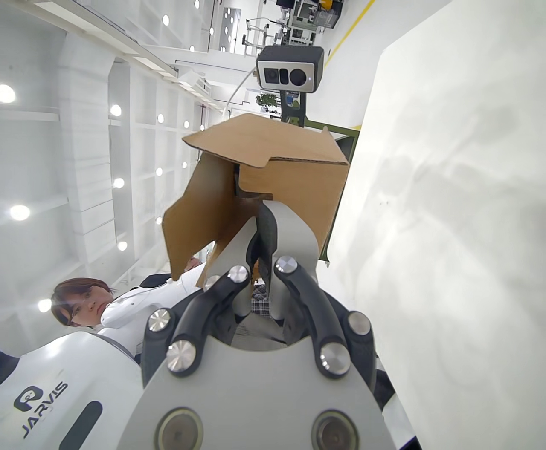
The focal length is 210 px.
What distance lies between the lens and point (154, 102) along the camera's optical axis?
5.014m

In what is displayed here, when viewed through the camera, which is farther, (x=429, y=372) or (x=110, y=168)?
(x=110, y=168)

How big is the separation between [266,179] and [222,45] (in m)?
7.898

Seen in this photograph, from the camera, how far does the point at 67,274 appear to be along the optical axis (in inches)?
144.72

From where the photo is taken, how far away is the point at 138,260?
209.75 inches

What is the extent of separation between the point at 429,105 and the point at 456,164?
0.126 metres

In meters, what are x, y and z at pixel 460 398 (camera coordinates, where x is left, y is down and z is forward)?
(-0.221, 0.209, 0.195)

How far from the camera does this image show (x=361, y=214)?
0.504 meters

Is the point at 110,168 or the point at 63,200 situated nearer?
the point at 63,200

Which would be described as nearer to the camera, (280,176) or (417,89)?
(280,176)

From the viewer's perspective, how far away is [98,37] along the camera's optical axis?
3.222m

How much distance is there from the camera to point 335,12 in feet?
10.546

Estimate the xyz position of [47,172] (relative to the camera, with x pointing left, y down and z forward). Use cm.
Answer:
(370.9, -70.9, 324.4)

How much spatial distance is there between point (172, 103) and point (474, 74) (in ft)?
22.737

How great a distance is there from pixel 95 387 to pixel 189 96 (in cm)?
767.8

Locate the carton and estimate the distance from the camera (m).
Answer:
(294, 178), 0.127 m

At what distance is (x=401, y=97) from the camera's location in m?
0.389

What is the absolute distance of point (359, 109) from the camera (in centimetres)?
209.4
